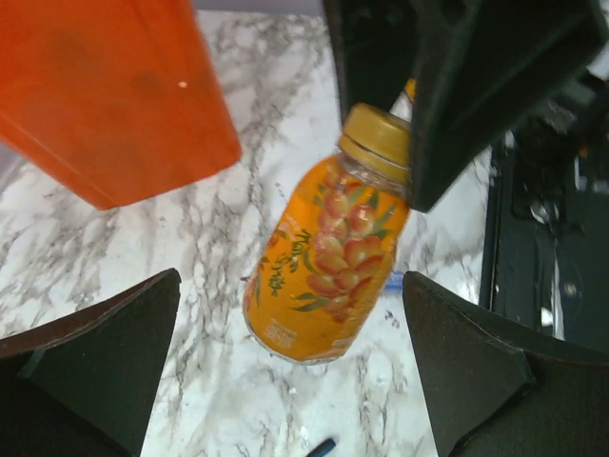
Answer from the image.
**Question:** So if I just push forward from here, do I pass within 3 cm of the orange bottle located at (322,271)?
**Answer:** yes

